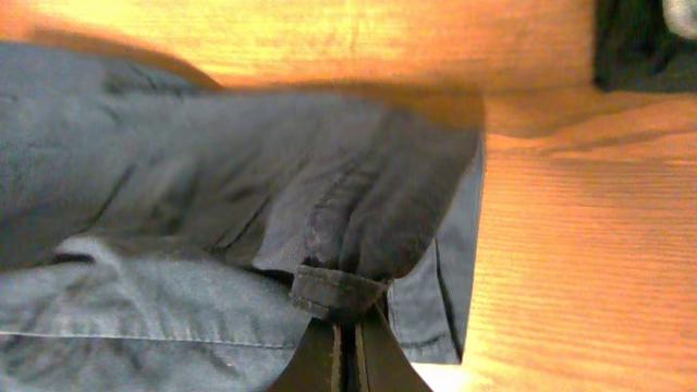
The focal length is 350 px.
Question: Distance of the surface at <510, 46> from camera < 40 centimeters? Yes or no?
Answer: yes

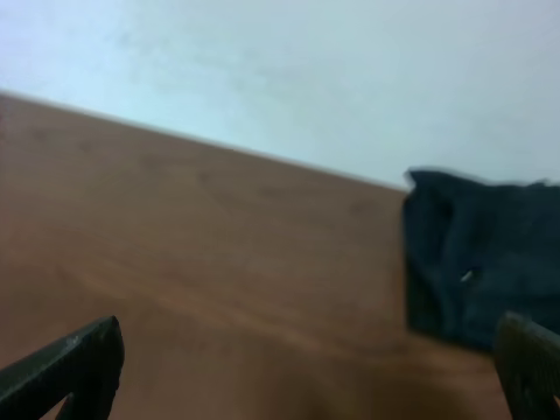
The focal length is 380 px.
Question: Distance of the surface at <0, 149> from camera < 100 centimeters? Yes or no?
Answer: yes

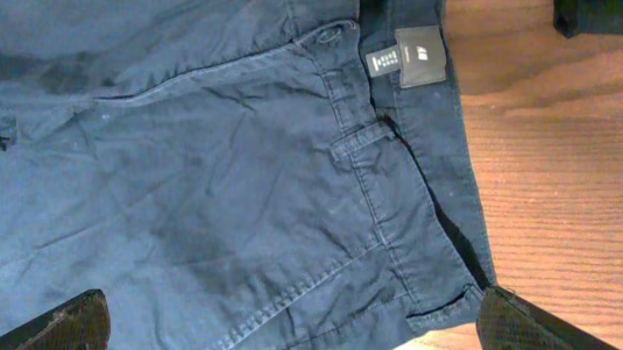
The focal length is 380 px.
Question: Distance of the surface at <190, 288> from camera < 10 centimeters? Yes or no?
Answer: no

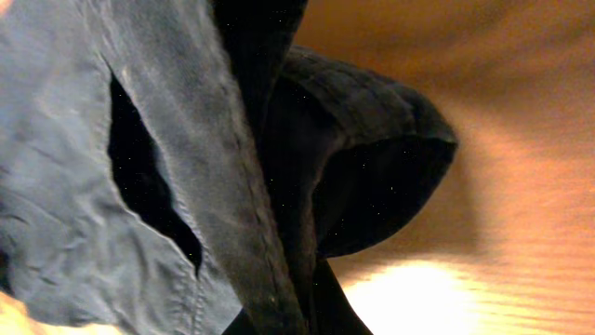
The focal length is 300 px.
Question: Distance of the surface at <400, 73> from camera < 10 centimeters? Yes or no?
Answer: no

